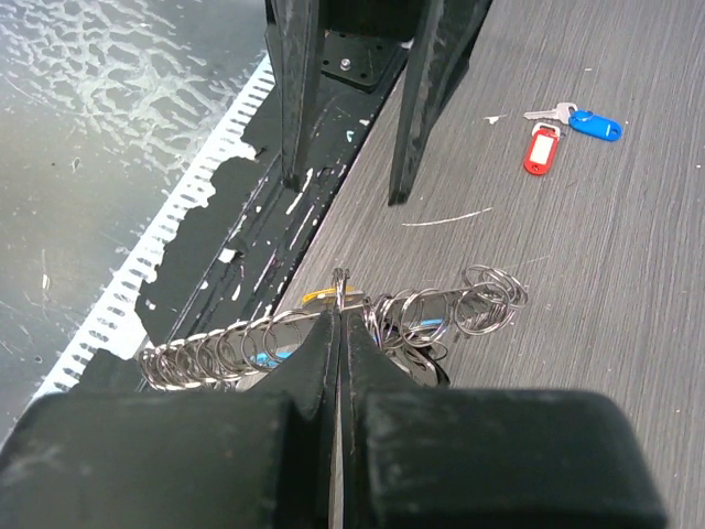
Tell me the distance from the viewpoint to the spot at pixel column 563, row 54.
Approximately 17.2 in.
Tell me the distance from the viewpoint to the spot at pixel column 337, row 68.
Approximately 16.5 in.
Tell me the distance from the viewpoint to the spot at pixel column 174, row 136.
Approximately 15.5 in.
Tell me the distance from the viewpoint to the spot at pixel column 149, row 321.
Approximately 13.1 in.
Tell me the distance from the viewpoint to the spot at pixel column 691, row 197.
Approximately 14.9 in.
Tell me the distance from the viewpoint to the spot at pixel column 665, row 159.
Approximately 15.5 in.
